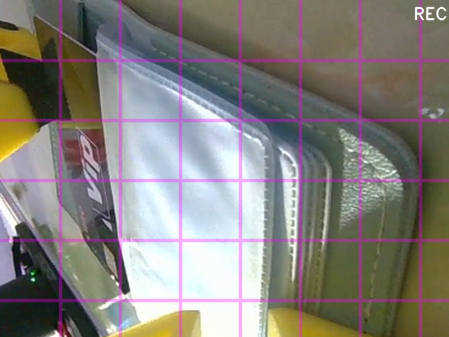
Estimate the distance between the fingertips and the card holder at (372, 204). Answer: 0.042 m from the fingertips.
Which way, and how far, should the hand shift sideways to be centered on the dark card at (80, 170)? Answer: For the dark card at (80, 170): 0.052 m to the left.
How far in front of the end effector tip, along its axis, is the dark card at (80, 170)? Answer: Approx. 0.071 m.
